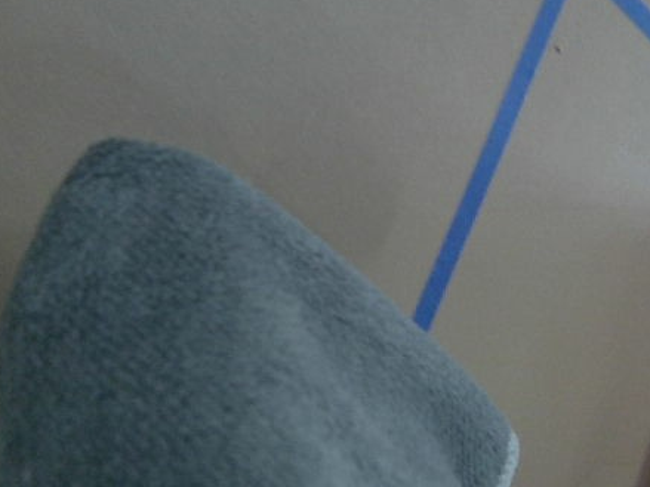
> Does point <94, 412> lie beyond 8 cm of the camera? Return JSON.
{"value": true}
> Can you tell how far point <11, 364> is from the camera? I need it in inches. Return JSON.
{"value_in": 5.3}
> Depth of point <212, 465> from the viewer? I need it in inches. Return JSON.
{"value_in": 4.4}
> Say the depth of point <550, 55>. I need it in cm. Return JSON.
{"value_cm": 26.8}
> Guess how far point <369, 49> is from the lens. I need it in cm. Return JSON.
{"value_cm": 22.8}
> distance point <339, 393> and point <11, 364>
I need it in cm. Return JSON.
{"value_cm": 6.3}
